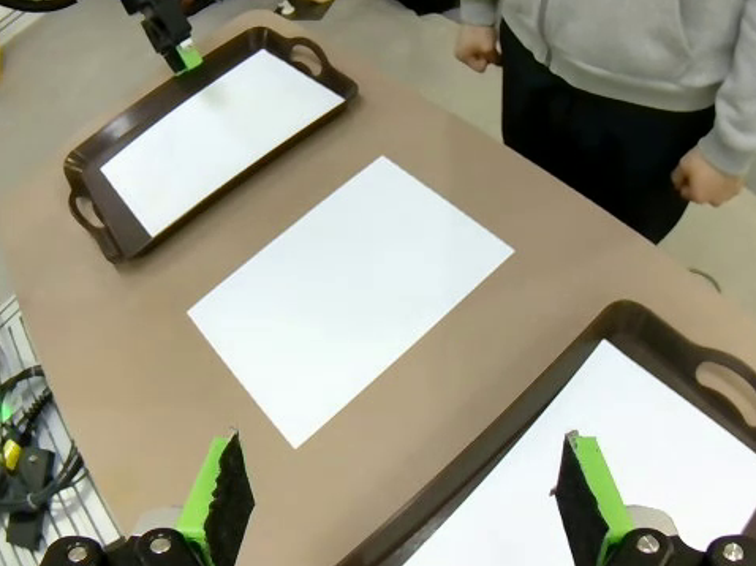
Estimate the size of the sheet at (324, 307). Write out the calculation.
True size: about 29.3 cm
Opposite edges: (240, 381), (446, 201)
Size in pixels = sqrt((446 - 240)^2 + (381 - 201)^2) = 274 px
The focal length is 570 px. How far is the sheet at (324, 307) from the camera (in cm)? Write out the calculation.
Depth = focal length * true size / size in pixels = 570 * 29.3 / 274 = 61.0 cm
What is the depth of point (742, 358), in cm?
47.8
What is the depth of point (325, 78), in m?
0.762
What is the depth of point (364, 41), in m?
2.270
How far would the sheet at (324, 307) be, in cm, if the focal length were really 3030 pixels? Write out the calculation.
Depth = focal length * true size / size in pixels = 3030 * 29.3 / 274 = 324.0 cm
